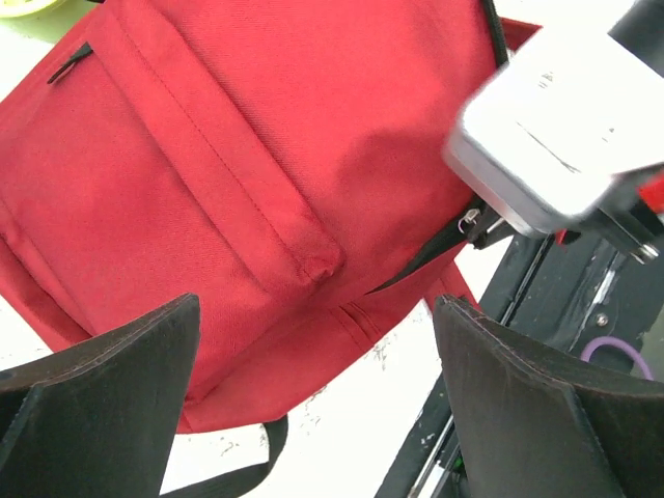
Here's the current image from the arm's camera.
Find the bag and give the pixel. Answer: (x=259, y=156)
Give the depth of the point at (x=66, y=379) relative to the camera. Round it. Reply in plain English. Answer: The estimated depth of the point at (x=66, y=379) from the camera is 3 in.
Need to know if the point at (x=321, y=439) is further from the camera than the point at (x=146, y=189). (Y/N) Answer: Y.
